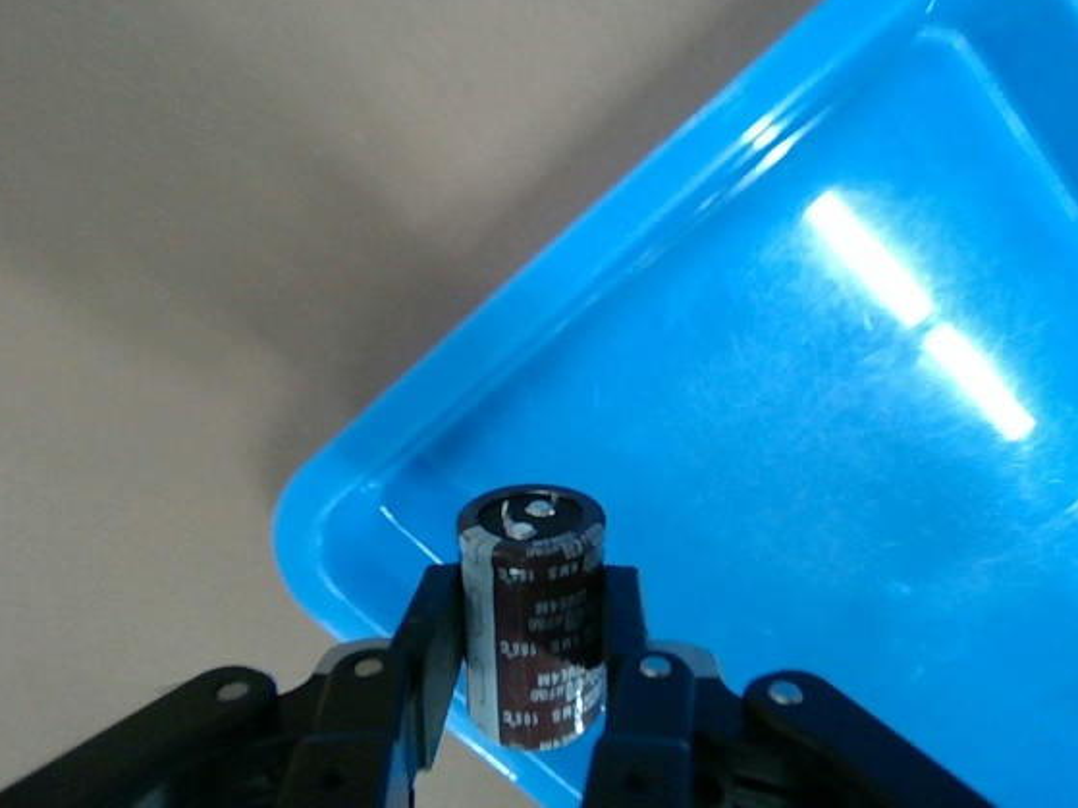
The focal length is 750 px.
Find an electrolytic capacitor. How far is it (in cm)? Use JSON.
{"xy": [529, 560], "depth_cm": 13.6}
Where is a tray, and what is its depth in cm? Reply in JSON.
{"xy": [878, 363], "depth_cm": 22.0}
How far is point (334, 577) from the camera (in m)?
0.218
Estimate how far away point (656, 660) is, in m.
0.119
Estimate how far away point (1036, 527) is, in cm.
23.9
